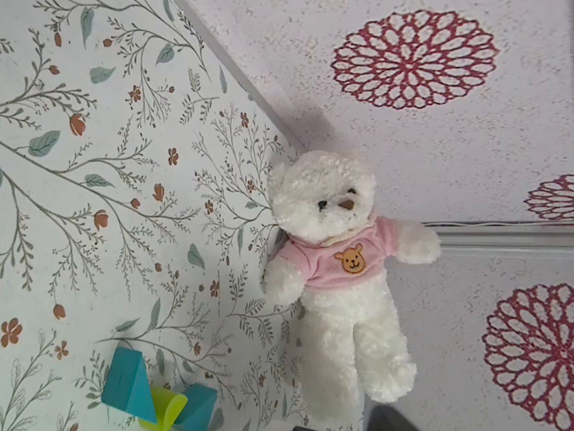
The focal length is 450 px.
Who's closer to the camera, point (297, 253) or point (176, 190)?
From the camera's viewpoint, the closer of point (297, 253) and point (176, 190) is point (176, 190).
How far is point (439, 141) from me, looking through this camera? Give it in mm.
From the lens, point (439, 141) is about 705 millimetres away.
Tell me how far into the scene point (399, 301) sits, measured from the camera. Give it in mm.
The distance from the camera to point (399, 301) is 975 millimetres.
how far away is point (209, 308) from the camera in this shot
Give it in mm.
The z-distance from the camera to point (209, 308) is 474 millimetres.
Please tell me the depth of point (399, 212) as seen from the camera. Give it in mm.
Point (399, 212) lies at roughly 941 millimetres from the camera.
From the camera's point of view, is point (43, 15) more than 200 millimetres away? Write 1 for yes and 0 for no.
1
Measure how far point (43, 15) and point (176, 190) are from each other. Give it in mm.
Point (43, 15) and point (176, 190) sit about 192 millimetres from each other.
